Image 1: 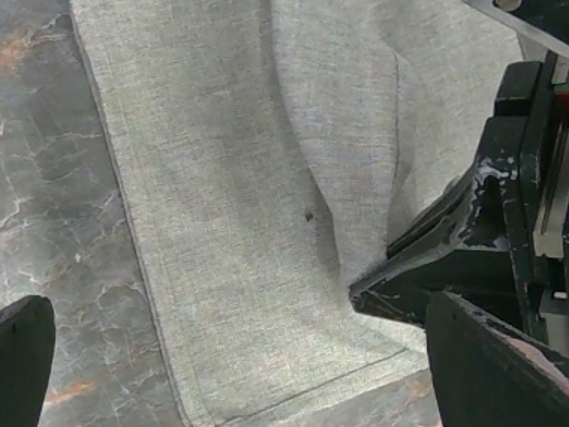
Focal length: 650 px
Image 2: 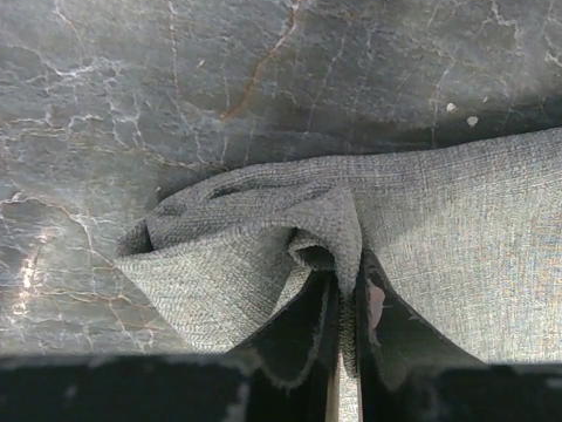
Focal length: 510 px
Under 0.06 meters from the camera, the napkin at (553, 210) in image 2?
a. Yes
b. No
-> b
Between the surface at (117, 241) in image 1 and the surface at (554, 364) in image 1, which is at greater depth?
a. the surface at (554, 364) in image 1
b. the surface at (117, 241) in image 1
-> b
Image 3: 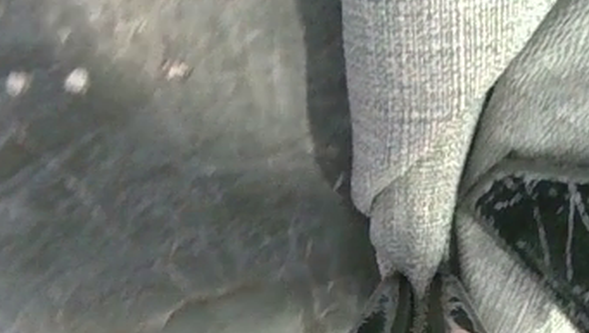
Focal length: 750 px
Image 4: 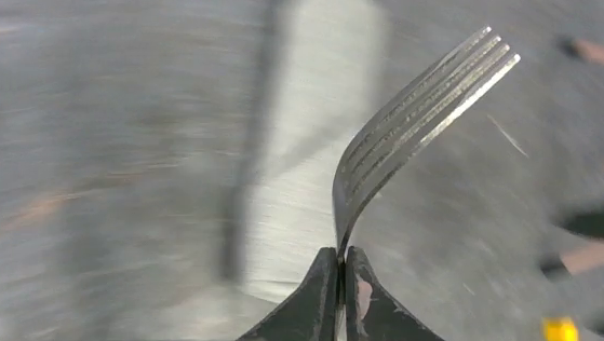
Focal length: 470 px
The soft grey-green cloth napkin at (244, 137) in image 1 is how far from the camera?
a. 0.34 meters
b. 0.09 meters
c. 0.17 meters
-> a
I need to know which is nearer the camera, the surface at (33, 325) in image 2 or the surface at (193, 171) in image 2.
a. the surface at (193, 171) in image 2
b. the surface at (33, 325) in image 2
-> a
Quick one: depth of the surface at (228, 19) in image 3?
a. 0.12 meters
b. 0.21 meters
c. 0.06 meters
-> a
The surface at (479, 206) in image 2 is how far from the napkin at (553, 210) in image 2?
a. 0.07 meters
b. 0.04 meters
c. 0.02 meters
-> c
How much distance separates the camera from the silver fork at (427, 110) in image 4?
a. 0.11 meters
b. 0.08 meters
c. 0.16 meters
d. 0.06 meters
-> a
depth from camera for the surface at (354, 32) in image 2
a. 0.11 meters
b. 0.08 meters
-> a
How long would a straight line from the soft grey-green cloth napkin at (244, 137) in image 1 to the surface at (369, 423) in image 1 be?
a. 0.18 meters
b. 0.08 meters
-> a
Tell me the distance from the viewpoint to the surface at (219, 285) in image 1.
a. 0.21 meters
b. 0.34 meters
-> b
